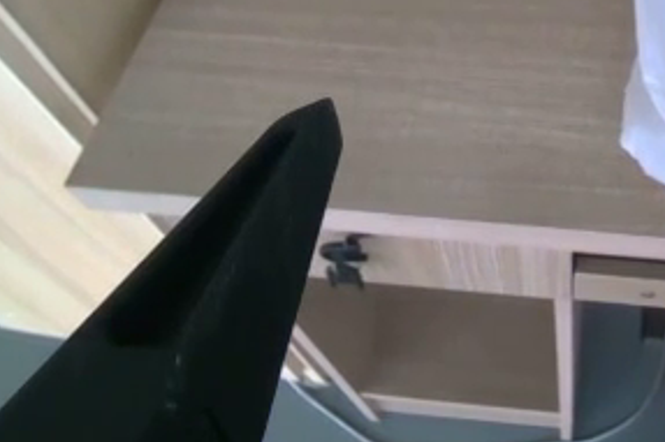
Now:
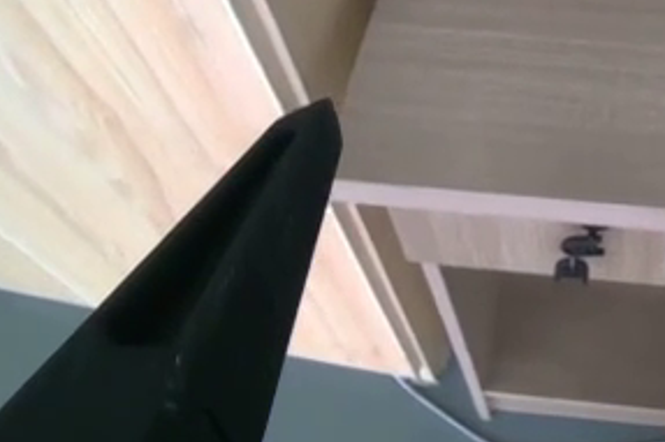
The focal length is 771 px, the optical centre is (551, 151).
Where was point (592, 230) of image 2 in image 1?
[350, 237]
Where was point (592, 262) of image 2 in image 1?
[365, 268]
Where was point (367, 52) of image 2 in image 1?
[136, 58]
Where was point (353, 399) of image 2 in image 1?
hidden
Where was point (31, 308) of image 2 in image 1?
out of view
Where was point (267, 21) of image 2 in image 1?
[13, 29]
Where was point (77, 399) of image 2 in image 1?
on the gripper
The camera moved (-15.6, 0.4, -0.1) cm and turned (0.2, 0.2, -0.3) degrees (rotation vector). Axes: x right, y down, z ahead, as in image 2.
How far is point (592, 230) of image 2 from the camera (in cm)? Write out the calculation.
Same point in image 1: (350, 237)
Lens distortion: small
Without the rotation = (350, 237) rotated by (-0.2, -0.2, 0.3) degrees = (347, 239)
Shift in x = 347 - 592 = -245 px
Pixels from centre = 347 - 551 = -204 px
Depth = (focal length × move right - pixels from centre × move ahead) / shift = (771 × (-15.6) - (-204) × (-0.1)) / (-245) = (-12027.6 - 20.4) / (-245) = -12048 / (-245) = 49.2 cm
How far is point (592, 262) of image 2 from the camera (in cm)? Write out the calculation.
Same point in image 1: (365, 268)
Lens distortion: small
Without the rotation = (365, 268) rotated by (-0.2, -0.2, 0.3) degrees = (361, 270)
Shift in x = 361 - 592 = -231 px
Pixels from centre = 361 - 551 = -190 px
Depth = (focal length × move right - pixels from centre × move ahead) / shift = (771 × (-15.6) - (-190) × (-0.1)) / (-231) = (-12027.6 - 19) / (-231) = -12046.6 / (-231) = 52.1 cm
